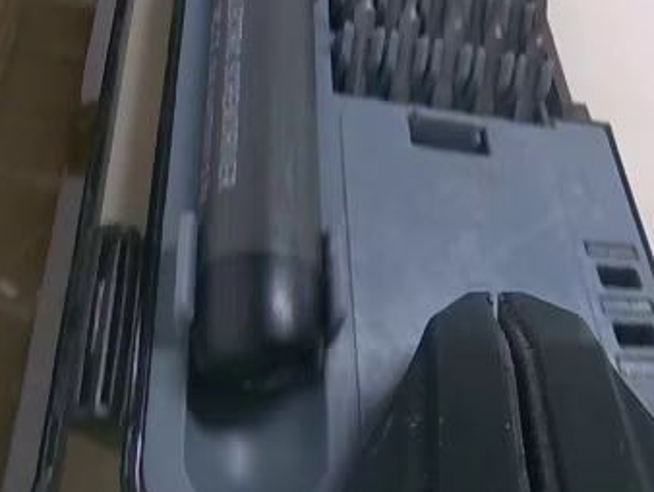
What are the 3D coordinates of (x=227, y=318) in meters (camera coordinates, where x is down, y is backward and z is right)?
(0.009, -0.096, -0.012)

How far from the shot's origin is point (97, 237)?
0.381 feet

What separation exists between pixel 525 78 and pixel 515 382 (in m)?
0.082

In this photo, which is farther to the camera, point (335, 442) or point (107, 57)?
point (107, 57)

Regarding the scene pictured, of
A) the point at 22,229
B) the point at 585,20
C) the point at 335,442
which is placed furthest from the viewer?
the point at 585,20

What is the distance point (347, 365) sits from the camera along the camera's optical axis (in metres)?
0.099

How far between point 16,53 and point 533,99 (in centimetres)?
9.0

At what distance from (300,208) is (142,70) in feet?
0.183

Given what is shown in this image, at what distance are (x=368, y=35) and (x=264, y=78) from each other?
2.9 centimetres

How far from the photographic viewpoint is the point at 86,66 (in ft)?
0.459

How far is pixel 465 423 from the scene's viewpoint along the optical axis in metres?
0.066

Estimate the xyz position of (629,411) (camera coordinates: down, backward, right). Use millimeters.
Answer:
(15, -67, 28)

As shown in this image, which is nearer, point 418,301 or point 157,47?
point 418,301

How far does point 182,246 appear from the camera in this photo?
10.4 centimetres

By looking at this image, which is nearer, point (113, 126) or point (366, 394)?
point (366, 394)

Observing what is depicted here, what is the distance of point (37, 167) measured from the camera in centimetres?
12.6

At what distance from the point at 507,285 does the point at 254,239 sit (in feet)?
0.127

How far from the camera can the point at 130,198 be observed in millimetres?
126

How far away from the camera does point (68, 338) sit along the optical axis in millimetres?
108

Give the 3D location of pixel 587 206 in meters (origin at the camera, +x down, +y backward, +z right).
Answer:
(-0.007, -0.127, 0.044)

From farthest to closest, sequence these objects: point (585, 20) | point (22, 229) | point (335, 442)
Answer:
point (585, 20) → point (22, 229) → point (335, 442)

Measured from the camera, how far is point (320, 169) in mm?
118

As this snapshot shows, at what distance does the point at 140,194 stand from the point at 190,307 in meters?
0.034
